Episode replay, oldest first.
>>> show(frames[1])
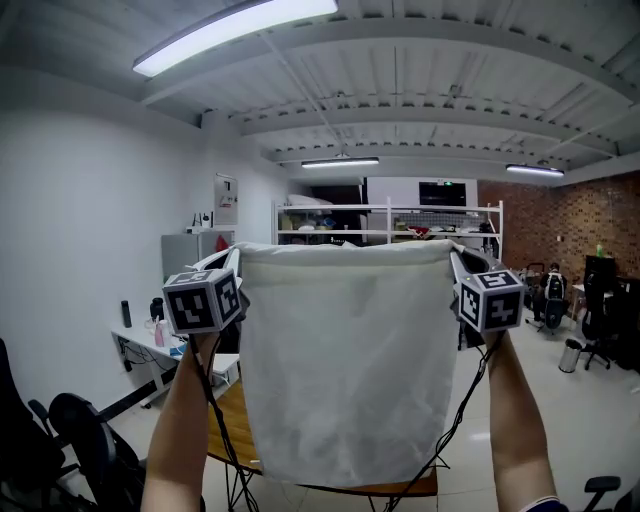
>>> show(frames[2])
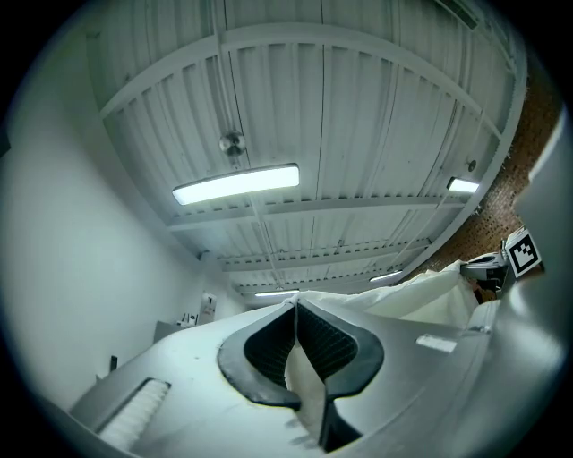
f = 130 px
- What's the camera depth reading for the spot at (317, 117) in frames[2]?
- approx. 0.96 meters
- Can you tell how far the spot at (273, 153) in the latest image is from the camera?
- approx. 1.19 meters
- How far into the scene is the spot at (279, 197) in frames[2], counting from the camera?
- approx. 1.60 meters
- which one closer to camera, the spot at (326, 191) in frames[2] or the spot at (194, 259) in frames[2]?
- the spot at (326, 191) in frames[2]
